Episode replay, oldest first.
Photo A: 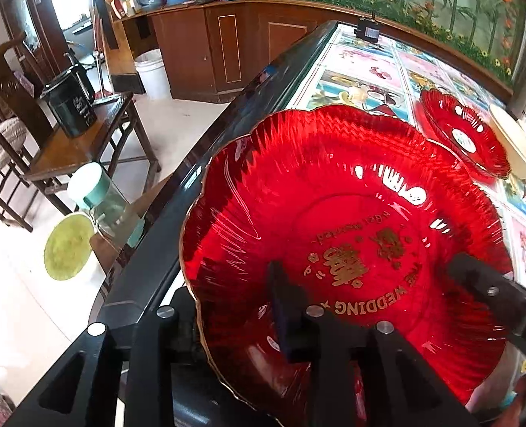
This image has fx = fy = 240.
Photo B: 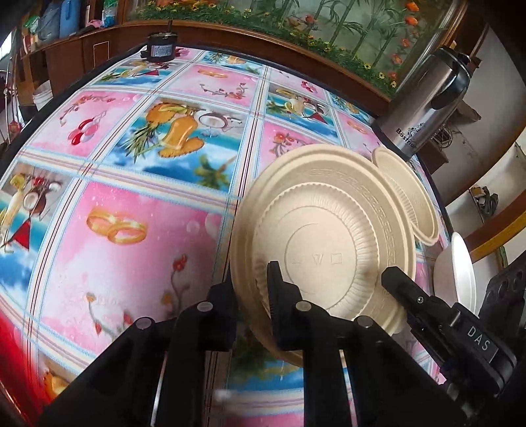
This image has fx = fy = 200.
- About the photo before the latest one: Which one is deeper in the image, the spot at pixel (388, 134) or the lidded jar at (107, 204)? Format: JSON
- {"result": "lidded jar at (107, 204)"}
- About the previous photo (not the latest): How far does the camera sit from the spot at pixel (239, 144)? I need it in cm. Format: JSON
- {"result_cm": 12.7}
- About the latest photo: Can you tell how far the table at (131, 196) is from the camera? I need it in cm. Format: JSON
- {"result_cm": 13.8}
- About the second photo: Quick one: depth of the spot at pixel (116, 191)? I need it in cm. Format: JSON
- {"result_cm": 13.6}
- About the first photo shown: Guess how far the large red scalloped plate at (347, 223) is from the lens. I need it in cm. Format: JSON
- {"result_cm": 15.1}
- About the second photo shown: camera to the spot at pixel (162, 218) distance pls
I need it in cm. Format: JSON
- {"result_cm": 13.9}
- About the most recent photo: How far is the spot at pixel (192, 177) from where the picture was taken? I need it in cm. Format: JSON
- {"result_cm": 16.4}
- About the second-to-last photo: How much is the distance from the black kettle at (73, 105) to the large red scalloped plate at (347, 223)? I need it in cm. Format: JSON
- {"result_cm": 88.9}
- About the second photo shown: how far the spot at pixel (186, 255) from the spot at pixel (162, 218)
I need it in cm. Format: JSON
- {"result_cm": 3.4}
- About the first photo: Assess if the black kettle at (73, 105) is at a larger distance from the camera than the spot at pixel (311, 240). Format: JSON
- {"result": true}
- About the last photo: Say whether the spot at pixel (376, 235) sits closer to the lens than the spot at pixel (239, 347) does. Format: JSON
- {"result": false}
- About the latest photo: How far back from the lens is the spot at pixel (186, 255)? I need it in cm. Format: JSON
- {"result_cm": 13.2}
